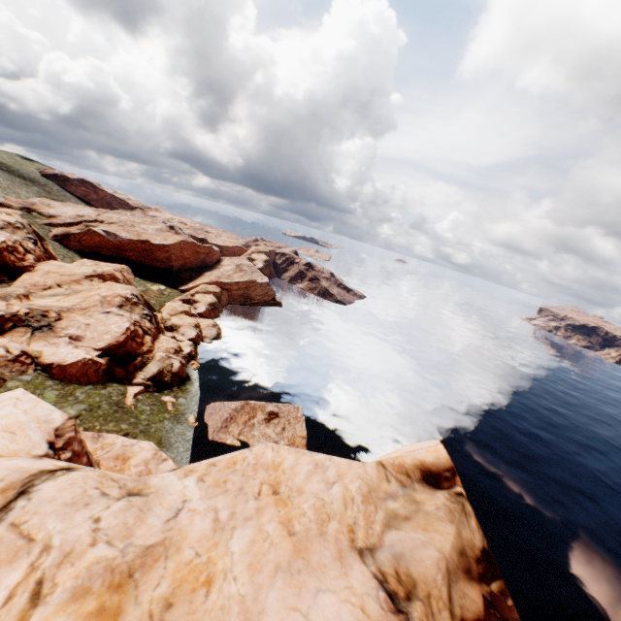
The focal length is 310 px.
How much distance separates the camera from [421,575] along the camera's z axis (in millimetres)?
9148

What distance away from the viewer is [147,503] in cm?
849

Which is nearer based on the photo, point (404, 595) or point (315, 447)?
point (404, 595)

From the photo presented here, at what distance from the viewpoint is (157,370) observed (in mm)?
40406

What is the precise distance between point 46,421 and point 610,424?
105154 millimetres

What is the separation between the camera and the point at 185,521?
847cm

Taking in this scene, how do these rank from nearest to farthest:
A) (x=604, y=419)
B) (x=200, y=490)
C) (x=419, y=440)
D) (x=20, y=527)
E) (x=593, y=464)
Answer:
(x=20, y=527)
(x=200, y=490)
(x=419, y=440)
(x=593, y=464)
(x=604, y=419)

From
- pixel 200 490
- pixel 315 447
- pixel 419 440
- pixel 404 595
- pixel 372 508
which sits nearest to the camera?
pixel 404 595

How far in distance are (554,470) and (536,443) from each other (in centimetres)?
650

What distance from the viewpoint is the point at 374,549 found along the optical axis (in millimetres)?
9328

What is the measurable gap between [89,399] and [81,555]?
33.0 m

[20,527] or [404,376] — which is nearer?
[20,527]

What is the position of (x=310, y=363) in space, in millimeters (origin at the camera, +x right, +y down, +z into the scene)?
(97, 10543, 61906)

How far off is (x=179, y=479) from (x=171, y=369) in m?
36.1

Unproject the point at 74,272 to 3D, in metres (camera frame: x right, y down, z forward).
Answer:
(-40.02, -6.49, 52.59)

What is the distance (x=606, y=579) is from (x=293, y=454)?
150 ft

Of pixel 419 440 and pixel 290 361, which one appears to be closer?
pixel 419 440

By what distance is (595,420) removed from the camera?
73.7 m

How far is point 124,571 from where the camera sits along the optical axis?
644 centimetres

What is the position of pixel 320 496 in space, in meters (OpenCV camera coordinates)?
(0.34, 6.19, 10.34)

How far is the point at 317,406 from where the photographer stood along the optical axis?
4906 centimetres

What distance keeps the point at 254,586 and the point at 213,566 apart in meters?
1.09

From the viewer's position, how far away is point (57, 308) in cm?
4053
